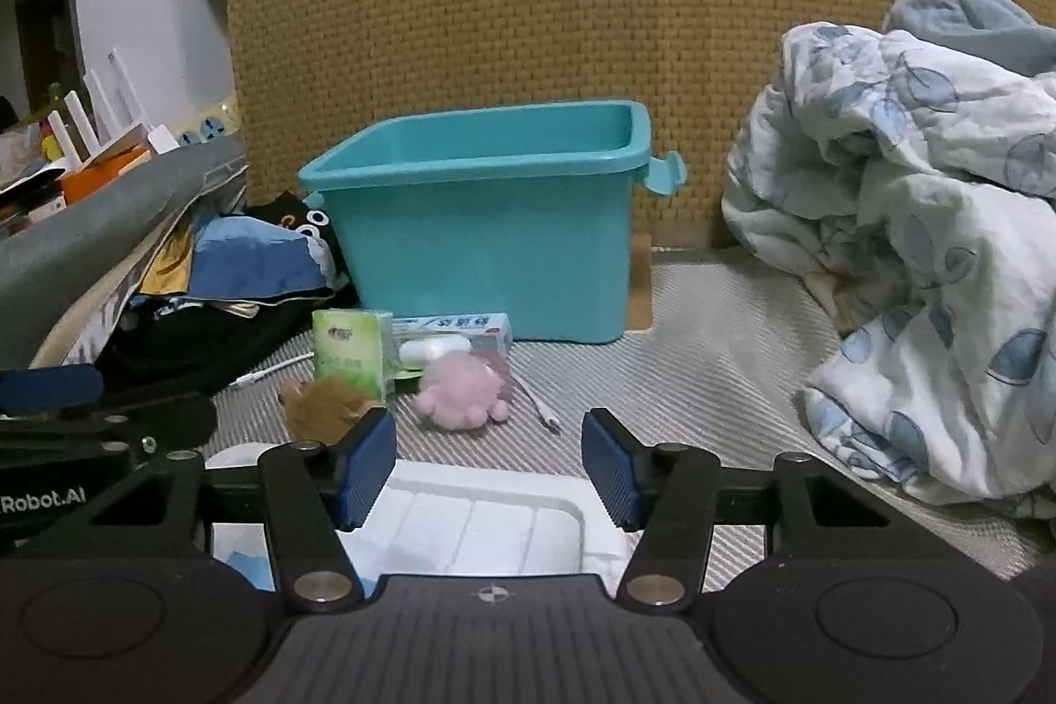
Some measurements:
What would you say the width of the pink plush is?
Around 5.6 cm across.
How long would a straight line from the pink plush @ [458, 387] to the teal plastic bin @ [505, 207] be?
Roughly 12.6 cm in a straight line.
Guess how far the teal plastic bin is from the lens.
Maybe 38.1 cm.
